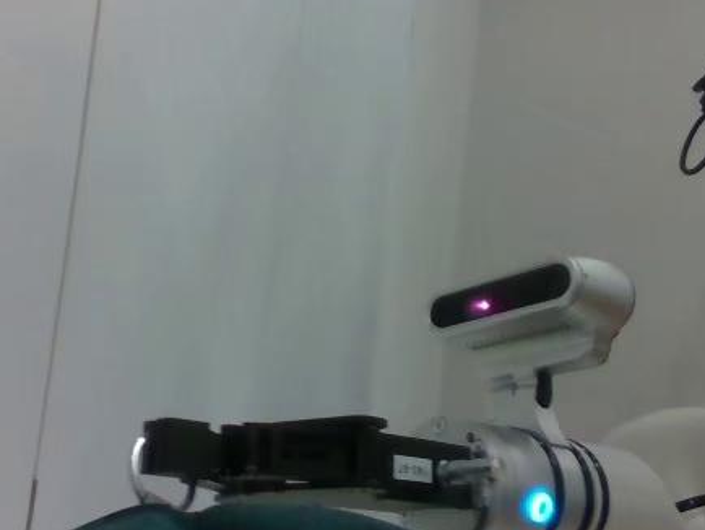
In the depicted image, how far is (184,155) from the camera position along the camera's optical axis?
0.834m

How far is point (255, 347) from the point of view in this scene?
0.989 metres

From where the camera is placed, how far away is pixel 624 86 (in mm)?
1663

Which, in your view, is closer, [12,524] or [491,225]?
[12,524]

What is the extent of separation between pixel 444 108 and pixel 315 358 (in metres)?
0.585

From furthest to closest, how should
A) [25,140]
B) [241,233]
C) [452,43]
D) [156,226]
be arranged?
[452,43] → [241,233] → [156,226] → [25,140]

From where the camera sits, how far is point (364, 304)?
128.2 cm

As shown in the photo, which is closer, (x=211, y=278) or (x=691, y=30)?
(x=211, y=278)

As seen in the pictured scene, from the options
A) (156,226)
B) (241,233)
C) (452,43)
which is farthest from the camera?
(452,43)

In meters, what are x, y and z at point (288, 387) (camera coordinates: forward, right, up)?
(1.070, -0.070, -0.134)

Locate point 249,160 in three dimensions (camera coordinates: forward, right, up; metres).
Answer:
(0.948, -0.099, 0.101)

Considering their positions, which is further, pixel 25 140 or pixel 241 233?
pixel 241 233

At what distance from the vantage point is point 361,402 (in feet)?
4.276

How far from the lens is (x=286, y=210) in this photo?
1036mm

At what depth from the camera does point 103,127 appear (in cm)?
72.5

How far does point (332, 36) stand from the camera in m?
1.122

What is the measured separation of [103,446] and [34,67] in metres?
0.291

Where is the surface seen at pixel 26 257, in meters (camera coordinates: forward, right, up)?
(0.652, -0.218, 0.005)

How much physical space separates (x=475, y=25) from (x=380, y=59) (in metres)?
0.480

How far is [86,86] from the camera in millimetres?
703

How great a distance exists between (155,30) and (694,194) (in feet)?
3.529

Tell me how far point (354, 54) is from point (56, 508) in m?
0.683

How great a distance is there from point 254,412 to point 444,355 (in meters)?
0.730
